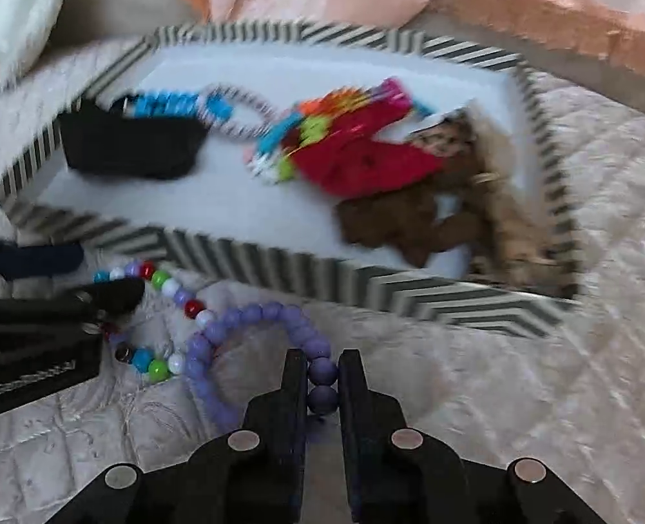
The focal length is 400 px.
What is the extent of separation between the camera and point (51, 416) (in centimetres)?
14.5

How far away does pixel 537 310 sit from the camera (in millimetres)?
143

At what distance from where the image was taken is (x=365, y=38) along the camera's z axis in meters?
0.29

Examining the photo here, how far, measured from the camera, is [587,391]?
0.485 ft

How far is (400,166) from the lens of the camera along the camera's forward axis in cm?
17.6

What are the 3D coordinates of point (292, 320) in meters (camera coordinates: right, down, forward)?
(-0.012, 0.024, 0.162)

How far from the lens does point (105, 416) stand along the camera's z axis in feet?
0.48

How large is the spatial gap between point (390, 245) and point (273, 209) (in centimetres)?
6.6

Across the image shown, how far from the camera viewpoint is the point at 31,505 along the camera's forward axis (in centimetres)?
11.6

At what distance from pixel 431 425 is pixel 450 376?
0.076ft

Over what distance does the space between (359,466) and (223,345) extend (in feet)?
0.36

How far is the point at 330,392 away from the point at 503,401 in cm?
8.4

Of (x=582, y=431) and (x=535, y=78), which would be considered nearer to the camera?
(x=582, y=431)

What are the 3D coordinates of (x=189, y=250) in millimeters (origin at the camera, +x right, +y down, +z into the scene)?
(-59, -5, 169)

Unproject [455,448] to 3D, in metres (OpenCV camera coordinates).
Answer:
(0.053, 0.074, 0.140)

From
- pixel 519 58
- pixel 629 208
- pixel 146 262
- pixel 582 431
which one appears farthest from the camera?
pixel 519 58

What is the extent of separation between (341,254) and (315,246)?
0.01 m

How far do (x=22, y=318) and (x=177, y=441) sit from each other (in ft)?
0.26

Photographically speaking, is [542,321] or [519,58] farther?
[519,58]

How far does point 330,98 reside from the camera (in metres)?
0.24

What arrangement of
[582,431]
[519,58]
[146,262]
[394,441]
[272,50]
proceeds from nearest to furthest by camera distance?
[394,441]
[582,431]
[146,262]
[519,58]
[272,50]

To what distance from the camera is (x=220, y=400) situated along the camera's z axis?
0.492 feet
